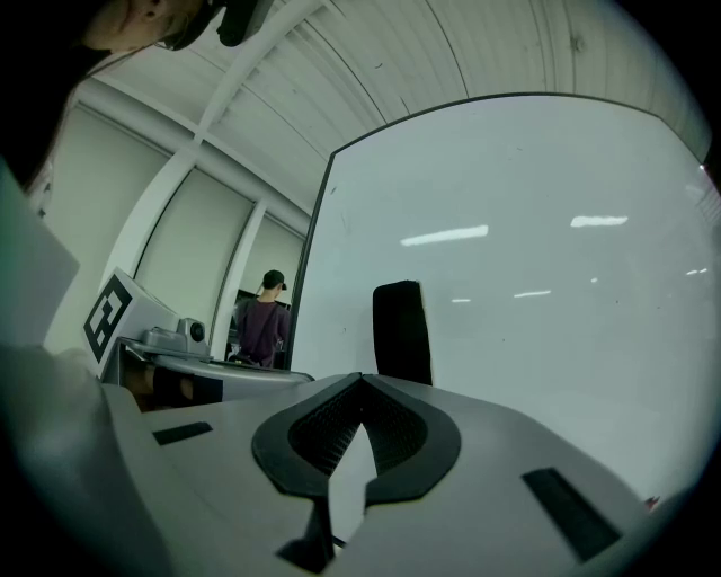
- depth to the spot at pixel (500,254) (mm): 151
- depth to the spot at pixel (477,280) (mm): 160
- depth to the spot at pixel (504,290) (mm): 142
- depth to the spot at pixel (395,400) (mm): 72
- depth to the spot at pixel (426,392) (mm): 77
